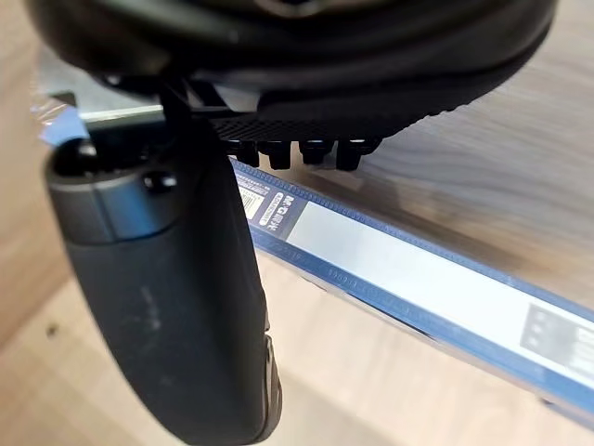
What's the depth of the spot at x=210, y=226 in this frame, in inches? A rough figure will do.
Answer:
2 in, roughly.
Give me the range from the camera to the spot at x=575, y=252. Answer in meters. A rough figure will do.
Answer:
Looks like 0.14 m.
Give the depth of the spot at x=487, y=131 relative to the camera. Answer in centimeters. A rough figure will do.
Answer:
Estimated at 13 cm.
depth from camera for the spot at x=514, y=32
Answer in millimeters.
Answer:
It's 43 mm away.
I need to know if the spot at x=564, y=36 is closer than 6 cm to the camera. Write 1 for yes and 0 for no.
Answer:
0
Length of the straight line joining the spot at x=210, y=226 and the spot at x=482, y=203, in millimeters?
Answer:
approx 149 mm
